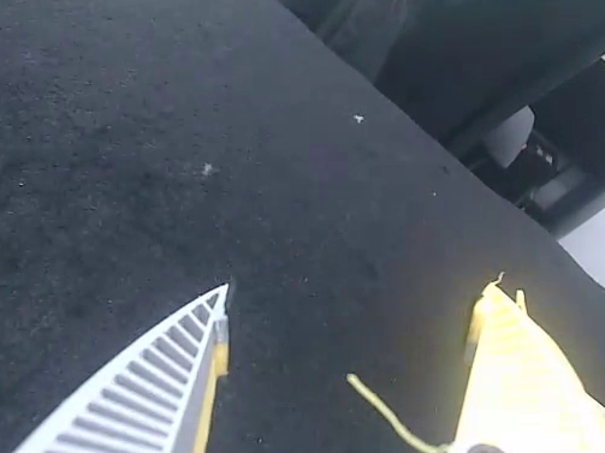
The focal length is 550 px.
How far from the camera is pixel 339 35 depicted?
0.620m

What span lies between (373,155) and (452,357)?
0.144 meters

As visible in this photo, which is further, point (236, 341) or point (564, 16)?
point (564, 16)

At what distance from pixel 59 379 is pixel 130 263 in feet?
0.176

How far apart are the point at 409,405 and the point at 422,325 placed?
50mm

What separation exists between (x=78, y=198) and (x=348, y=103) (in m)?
0.222

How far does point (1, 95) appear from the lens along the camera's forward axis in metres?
0.238

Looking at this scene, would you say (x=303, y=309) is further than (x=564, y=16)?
No

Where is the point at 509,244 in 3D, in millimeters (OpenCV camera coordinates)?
(144, 12, 384)

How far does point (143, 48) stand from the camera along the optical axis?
1.018 feet

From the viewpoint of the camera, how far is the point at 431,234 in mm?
342

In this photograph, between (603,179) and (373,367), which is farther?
(603,179)

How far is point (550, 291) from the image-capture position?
1.224 feet

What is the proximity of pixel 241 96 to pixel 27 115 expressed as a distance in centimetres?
12.7

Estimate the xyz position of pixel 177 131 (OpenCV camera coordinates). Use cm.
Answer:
(-6.5, -4.9, 28.1)

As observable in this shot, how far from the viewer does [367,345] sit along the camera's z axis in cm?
25.8

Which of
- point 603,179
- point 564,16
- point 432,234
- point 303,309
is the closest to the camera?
point 303,309

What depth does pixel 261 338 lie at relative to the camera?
23.0 centimetres

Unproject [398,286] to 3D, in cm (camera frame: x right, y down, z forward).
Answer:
(5.2, 3.2, 29.6)

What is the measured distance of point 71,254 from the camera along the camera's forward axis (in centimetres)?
20.8

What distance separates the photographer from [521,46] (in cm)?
58.9

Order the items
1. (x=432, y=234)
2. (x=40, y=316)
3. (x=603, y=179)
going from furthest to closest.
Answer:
1. (x=603, y=179)
2. (x=432, y=234)
3. (x=40, y=316)

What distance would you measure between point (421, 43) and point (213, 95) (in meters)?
0.375
